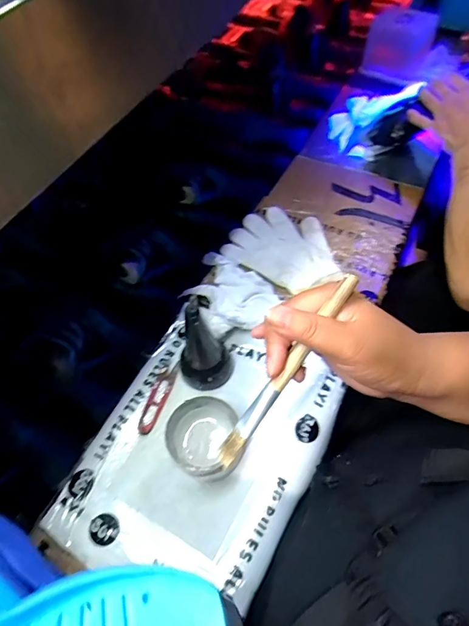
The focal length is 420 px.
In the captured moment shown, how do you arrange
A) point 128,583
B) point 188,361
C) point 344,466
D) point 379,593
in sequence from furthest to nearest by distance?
point 188,361
point 344,466
point 128,583
point 379,593

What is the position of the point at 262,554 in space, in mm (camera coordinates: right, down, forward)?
(29, 252, 434)

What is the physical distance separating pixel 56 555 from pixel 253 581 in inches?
8.43

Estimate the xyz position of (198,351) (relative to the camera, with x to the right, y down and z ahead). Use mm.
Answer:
(-42, 45, 488)

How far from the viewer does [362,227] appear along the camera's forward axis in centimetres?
69.7

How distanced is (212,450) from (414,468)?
0.784 ft

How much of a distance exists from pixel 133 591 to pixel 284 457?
0.858ft

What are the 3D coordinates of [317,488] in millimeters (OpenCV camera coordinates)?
(73, 155, 368)

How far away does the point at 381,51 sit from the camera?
0.898m

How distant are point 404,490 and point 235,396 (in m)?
0.275

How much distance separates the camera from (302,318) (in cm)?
26.2

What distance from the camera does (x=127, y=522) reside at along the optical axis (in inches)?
18.10

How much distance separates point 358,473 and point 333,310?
156mm

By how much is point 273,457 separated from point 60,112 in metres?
0.731

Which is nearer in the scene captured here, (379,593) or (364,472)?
(379,593)

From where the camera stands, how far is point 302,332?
26.2 cm

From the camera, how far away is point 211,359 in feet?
1.680

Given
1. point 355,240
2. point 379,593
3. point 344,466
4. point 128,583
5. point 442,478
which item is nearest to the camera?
point 379,593

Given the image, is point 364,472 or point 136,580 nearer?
point 136,580

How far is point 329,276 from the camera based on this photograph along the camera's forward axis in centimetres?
62.7

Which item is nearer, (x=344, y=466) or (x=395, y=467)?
(x=395, y=467)

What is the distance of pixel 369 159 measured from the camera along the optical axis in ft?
2.592

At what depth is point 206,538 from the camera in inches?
17.69
